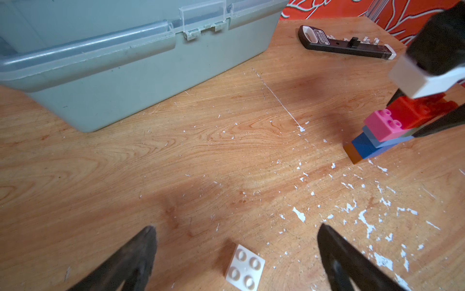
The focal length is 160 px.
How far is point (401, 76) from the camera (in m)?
0.164
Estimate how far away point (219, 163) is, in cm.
24.4
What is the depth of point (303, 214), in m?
0.221
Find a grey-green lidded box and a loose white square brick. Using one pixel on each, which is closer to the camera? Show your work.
Grey-green lidded box: pixel (126, 63), depth ≈ 19.3 cm
Loose white square brick: pixel (245, 268), depth ≈ 16.6 cm
Comparison: 16.6 < 19.3
Answer: loose white square brick
